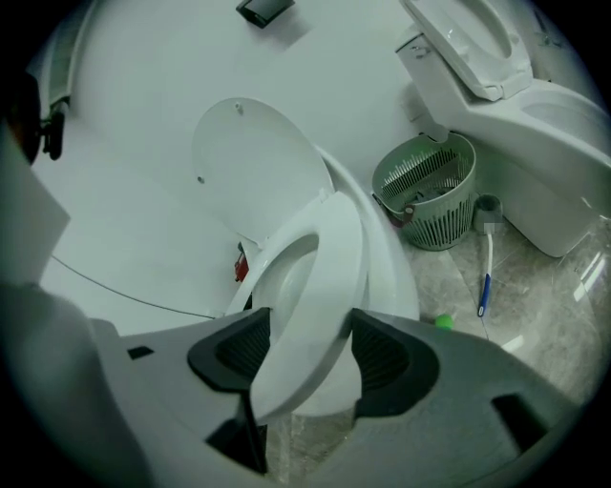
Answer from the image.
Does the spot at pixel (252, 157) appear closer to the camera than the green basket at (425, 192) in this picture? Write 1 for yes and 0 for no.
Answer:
1
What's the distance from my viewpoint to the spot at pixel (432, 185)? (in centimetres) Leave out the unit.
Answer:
48.3
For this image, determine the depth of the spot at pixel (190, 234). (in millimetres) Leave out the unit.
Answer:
751
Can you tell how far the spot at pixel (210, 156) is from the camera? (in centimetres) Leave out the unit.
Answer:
34.0
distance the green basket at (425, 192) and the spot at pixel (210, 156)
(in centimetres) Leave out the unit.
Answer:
80.4
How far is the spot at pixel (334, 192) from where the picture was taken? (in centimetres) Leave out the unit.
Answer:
31.2
